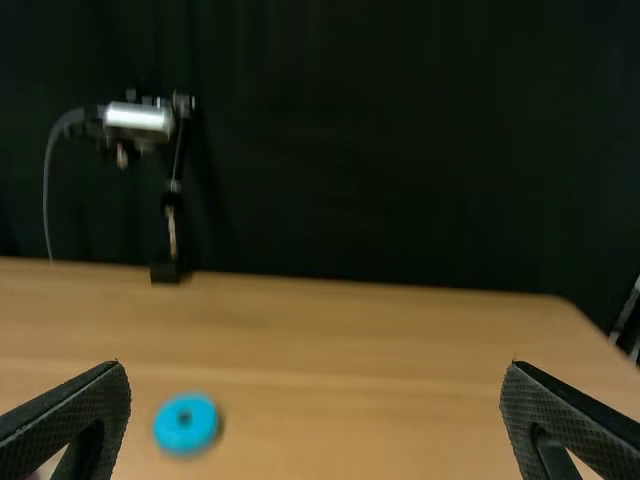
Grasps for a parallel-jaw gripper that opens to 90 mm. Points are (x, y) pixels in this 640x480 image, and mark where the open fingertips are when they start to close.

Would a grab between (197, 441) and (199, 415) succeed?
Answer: No

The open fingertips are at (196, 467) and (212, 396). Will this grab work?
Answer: Yes

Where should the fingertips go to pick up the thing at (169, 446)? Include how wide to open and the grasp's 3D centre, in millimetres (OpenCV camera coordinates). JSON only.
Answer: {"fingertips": [[143, 439], [227, 419]], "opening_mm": 82, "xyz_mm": [-129, 191, 392]}

